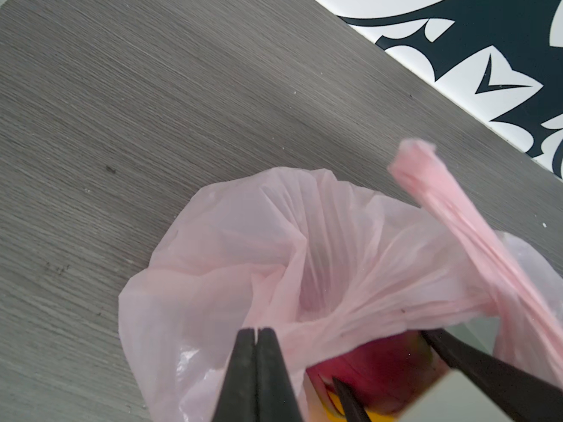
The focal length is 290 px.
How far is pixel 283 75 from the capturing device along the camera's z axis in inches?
13.16

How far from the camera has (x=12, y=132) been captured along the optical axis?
0.202 metres

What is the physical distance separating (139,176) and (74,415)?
6.37 inches

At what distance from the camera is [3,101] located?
20.3 cm

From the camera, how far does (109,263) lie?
0.704 feet

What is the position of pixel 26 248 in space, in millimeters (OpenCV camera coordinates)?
(-184, 25, 193)

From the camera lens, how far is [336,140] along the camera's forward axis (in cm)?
34.6

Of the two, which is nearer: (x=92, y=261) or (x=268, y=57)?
(x=92, y=261)

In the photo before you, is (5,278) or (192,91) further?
(192,91)

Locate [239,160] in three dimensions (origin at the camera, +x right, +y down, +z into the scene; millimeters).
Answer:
(-43, -49, 284)

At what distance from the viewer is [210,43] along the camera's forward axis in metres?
0.300

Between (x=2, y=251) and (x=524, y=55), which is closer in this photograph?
(x=2, y=251)

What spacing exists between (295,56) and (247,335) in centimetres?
33.9

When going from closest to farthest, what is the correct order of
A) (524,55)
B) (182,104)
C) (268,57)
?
(182,104)
(268,57)
(524,55)

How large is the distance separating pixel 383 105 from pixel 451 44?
151mm

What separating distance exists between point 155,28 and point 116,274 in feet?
0.765

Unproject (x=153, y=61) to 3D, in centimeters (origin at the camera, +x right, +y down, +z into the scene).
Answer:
(-12.9, -14.1, 26.5)

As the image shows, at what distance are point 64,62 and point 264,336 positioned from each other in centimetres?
28.4

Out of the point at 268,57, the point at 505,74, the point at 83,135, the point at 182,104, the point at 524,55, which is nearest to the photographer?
the point at 83,135

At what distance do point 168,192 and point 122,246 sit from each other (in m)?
0.055

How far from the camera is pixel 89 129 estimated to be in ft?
0.745

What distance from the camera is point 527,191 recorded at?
491 mm

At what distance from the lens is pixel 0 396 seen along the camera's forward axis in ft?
0.571
